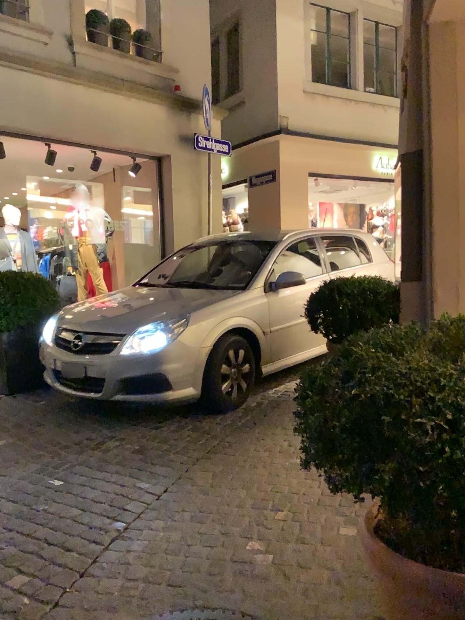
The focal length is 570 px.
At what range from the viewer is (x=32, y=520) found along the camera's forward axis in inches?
109

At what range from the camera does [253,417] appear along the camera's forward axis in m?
4.32

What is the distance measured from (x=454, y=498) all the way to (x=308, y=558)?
1232 millimetres

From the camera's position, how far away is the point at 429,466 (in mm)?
1312

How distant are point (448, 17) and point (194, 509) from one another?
12.4ft

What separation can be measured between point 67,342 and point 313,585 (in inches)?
118

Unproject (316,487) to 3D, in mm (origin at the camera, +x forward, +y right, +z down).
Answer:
(3026, 442, 940)

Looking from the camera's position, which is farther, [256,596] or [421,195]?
[421,195]

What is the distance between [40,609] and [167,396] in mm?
2171

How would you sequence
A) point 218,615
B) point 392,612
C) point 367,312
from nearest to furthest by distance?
point 392,612 < point 218,615 < point 367,312

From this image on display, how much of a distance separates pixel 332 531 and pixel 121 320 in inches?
96.5

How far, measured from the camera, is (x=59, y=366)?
4.58 meters

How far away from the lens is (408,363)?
1.39 m

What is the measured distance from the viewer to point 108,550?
2476mm

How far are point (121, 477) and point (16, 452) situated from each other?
0.89 meters

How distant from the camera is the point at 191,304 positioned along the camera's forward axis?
4.56 m

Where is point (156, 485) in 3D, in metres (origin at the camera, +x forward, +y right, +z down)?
(3.15, -0.42, 0.96)

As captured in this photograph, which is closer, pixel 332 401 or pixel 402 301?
pixel 332 401

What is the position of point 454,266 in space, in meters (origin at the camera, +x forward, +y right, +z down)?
(4.21, 1.63, -0.32)

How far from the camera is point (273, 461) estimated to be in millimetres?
3444

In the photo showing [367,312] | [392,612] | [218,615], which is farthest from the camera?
[367,312]

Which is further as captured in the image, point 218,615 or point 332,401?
point 218,615

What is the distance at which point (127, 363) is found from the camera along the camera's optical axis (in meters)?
4.18
